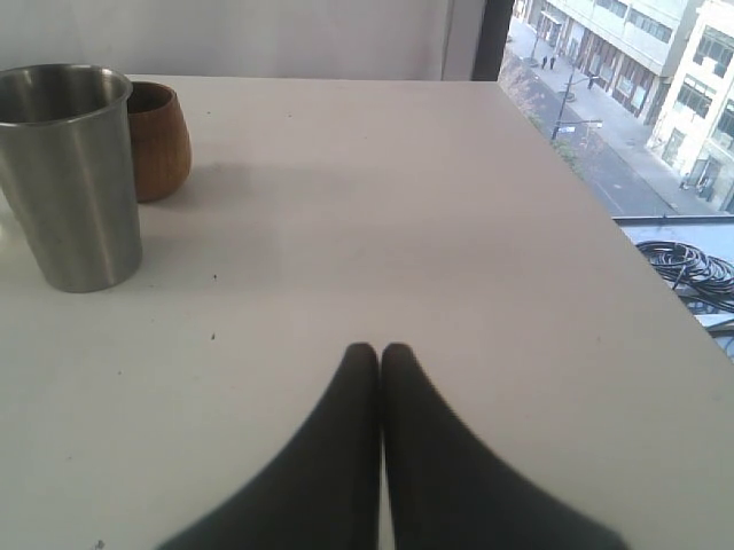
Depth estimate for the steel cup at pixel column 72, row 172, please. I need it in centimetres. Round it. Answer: about 33 cm
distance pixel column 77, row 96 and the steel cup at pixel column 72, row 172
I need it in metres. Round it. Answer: about 0.08 m
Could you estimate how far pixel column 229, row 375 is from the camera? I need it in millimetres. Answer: about 341 mm
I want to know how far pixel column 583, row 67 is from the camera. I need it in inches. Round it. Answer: about 71 in
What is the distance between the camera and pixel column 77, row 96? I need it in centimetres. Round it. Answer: about 38 cm
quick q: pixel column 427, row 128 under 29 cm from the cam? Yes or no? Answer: no
